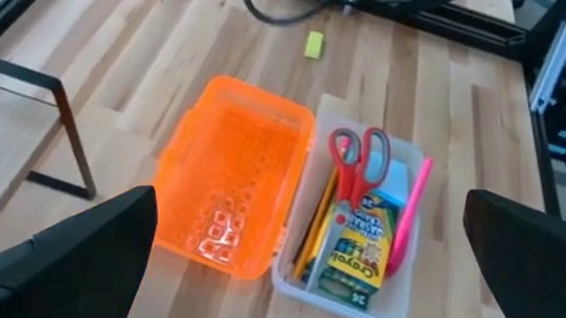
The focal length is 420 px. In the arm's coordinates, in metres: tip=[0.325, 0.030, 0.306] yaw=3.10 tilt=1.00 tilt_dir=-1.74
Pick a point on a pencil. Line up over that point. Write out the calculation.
Pencil: pixel (326, 197)
Where the gripper would land: below the image
Gap right in the image: about 0.097 m
Gap up in the image: about 0.172 m
Image right, in the arm's axes = (cos(yaw), sin(yaw)) = (cos(3.10), sin(3.10)) = (-0.999, 0.042)
Image up, in the arm's axes = (-sin(yaw), cos(yaw)) = (-0.042, -0.999)
Move = gap right * image right + gap up * image up = 0.097 * (-0.999, 0.042) + 0.172 * (-0.042, -0.999) = (-0.104, -0.168) m
Goal = tip + move = (0.325, 0.030) + (-0.104, -0.168) = (0.221, -0.138) m
Length of the move = sqrt((-0.104)^2 + (-0.168)^2) = 0.198 m
Lined up already (within 0.02 m)? 0.198 >= 0.02, so no
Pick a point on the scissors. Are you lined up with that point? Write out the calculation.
Scissors: pixel (361, 178)
Where the gripper would land: below the image
Gap right in the image: about 0.127 m
Gap up in the image: about 0.183 m
Image right, in the arm's axes = (cos(yaw), sin(yaw)) = (cos(3.10), sin(3.10)) = (-0.999, 0.042)
Image up, in the arm's axes = (-sin(yaw), cos(yaw)) = (-0.042, -0.999)
Move = gap right * image right + gap up * image up = 0.127 * (-0.999, 0.042) + 0.183 * (-0.042, -0.999) = (-0.135, -0.177) m
Goal = tip + move = (0.325, 0.030) + (-0.135, -0.177) = (0.190, -0.147) m
Length of the move = sqrt((-0.135)^2 + (-0.177)^2) = 0.223 m
Lined up (within 0.02 m)? 0.223 >= 0.02, so no
